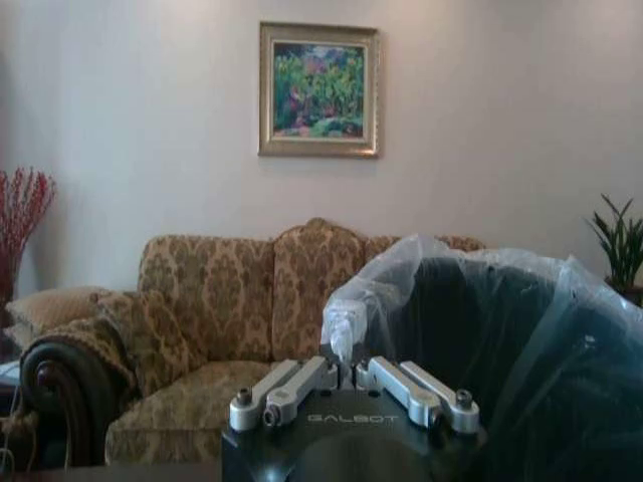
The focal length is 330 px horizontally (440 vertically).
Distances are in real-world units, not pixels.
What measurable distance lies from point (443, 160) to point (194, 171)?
1.680m

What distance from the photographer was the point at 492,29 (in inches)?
90.41

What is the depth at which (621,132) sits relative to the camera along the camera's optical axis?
234.9 cm

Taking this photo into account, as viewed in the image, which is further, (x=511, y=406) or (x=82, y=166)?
(x=82, y=166)

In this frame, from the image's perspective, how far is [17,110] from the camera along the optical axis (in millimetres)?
2070

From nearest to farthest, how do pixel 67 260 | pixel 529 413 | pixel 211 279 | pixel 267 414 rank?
pixel 267 414, pixel 529 413, pixel 211 279, pixel 67 260

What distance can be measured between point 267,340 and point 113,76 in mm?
1641

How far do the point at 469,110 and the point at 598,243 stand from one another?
117.4cm

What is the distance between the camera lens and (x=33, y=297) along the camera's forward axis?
167.6 centimetres

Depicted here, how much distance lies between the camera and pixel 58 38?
2091mm

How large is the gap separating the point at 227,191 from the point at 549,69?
234.3cm

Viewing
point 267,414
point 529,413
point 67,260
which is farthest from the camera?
point 67,260

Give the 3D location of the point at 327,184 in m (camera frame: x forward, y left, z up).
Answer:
(2.206, -0.008, 0.302)

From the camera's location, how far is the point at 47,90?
208.3 cm

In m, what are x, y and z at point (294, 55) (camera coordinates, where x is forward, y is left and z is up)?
(2.169, 0.205, 0.938)

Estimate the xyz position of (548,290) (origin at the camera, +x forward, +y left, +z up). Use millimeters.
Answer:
(283, -194, -30)

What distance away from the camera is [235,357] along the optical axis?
1751 mm

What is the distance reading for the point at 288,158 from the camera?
2188mm

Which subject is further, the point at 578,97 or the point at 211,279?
the point at 578,97

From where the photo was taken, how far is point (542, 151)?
7.577ft

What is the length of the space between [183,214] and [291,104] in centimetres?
89.2

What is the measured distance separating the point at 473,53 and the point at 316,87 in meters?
1.122

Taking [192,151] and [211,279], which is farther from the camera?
[192,151]
